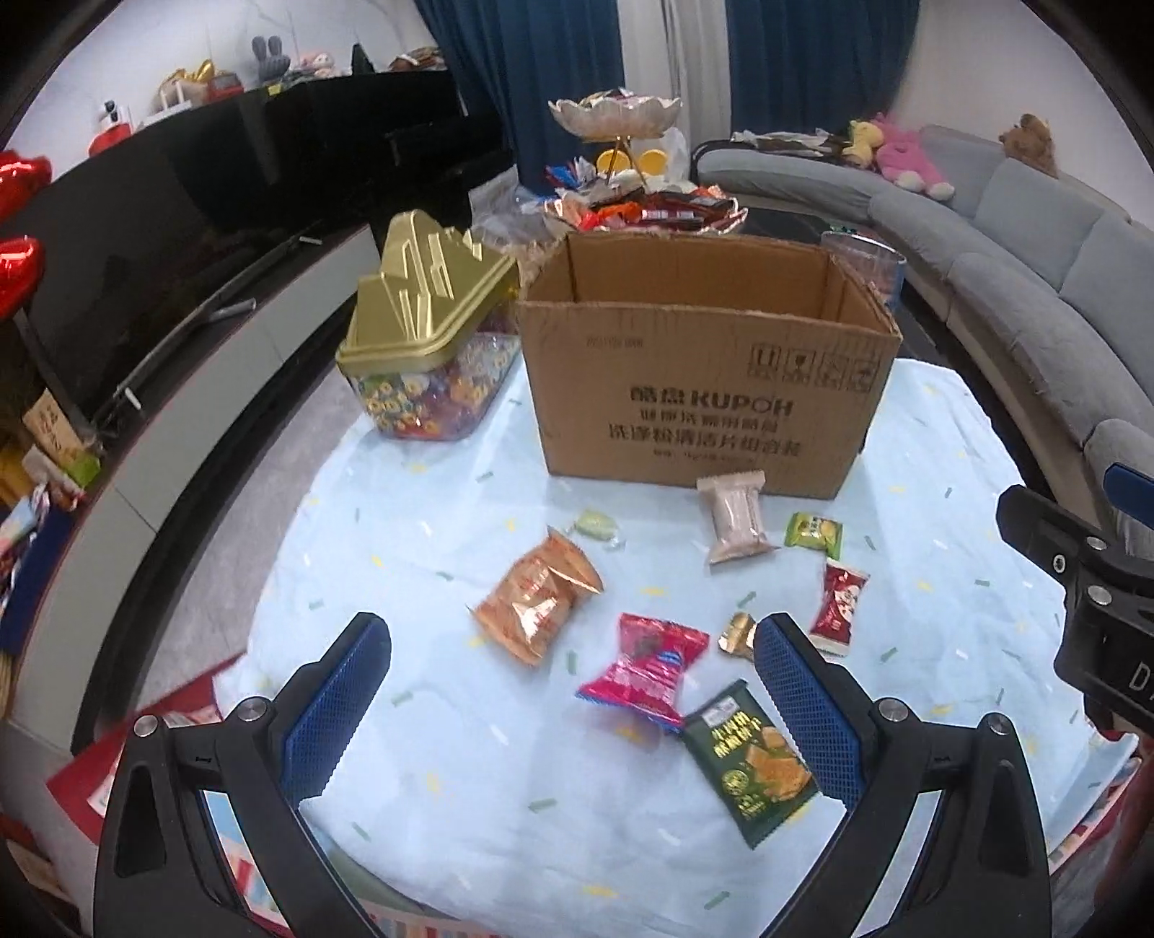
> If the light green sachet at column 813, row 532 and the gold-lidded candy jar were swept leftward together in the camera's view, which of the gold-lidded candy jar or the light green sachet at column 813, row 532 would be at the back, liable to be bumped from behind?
the light green sachet
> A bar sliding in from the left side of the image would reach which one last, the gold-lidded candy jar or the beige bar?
the beige bar
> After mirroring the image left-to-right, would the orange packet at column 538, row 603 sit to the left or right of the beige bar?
right
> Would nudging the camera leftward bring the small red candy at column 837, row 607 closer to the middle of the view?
no
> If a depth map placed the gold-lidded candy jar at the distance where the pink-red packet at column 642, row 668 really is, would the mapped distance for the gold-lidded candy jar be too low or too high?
too low
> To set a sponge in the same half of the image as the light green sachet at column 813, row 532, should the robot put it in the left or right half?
right
